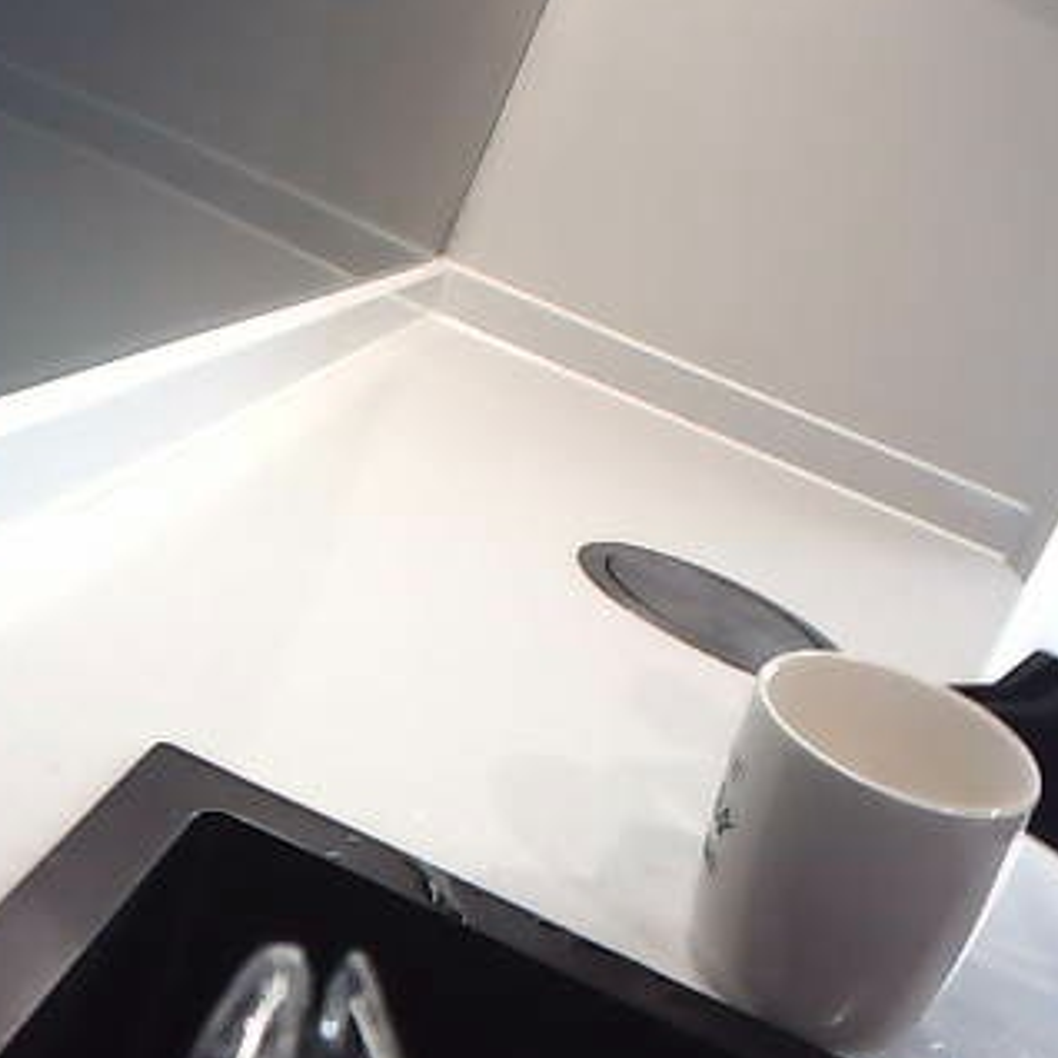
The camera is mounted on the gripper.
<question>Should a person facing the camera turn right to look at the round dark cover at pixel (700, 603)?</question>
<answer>no</answer>
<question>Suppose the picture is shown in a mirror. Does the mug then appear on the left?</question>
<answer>yes</answer>
